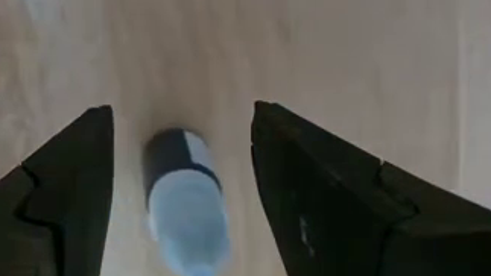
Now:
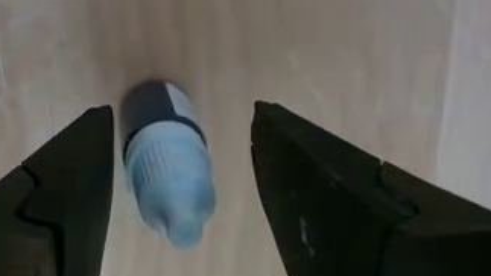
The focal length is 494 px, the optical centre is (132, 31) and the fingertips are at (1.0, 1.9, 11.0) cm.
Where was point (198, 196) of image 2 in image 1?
[213, 239]
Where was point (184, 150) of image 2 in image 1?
[200, 197]
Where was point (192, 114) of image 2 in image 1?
[208, 160]
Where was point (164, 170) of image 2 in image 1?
[182, 216]
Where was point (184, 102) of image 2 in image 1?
[201, 148]
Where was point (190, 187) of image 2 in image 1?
[206, 231]
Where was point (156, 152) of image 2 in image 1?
[174, 199]
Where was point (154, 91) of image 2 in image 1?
[173, 141]
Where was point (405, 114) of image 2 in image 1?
[421, 143]
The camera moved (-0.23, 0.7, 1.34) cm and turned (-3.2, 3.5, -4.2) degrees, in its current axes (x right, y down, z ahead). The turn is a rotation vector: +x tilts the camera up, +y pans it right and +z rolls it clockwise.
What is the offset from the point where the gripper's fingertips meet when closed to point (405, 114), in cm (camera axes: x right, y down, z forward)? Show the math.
In image 1: (421, 143)
Lens distortion: small
Corrected for the turn = (421, 143) rotated by (3.2, -3.5, 4.2) degrees = (371, 130)
Shift in x = 371 − 405 = -34 px
Pixels from centre = 371 − 132 = 239 px
Depth = (focal length × move right − pixels from centre × move ahead) ÷ shift = (494 × (-0.23) − 239 × 1.34) ÷ (-34) = (-113.62 − 320.26) ÷ (-34) = -433.88 ÷ (-34) = 12.8 cm
Right of the camera = (x − centre x) × depth ÷ focal length = (405 − 132) × 12.8 ÷ 494 = 7.1 cm
Down from the camera = (y − centre y) × depth ÷ focal length = (114 − 31) × 12.8 ÷ 494 = 2.2 cm
From the fingertips = (right, down, depth) − fingertips = (7.1, 2.2, 12.8) − (1.0, 1.9, 11.0) = (6.1, 0.3, 1.8) cm
If I closed now, would that point be between the fingertips? no
